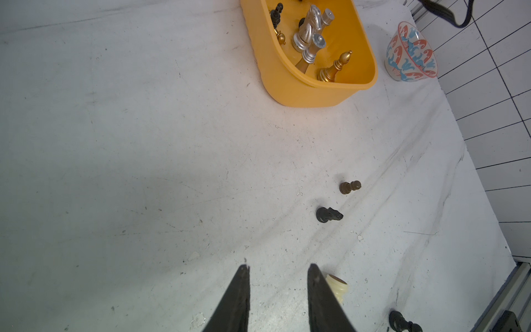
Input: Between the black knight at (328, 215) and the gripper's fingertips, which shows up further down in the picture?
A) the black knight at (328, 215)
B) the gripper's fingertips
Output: B
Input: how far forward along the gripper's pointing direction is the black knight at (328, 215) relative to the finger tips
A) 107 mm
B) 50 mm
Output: A
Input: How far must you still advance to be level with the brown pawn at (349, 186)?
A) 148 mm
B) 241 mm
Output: A
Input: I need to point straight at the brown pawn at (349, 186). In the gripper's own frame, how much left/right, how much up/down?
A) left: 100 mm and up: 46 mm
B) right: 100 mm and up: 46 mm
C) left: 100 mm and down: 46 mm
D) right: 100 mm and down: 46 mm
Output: D
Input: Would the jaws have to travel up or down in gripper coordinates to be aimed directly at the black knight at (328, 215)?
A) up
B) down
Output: B
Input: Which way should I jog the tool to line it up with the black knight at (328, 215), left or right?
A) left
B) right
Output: B
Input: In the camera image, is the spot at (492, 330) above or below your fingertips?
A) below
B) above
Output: A
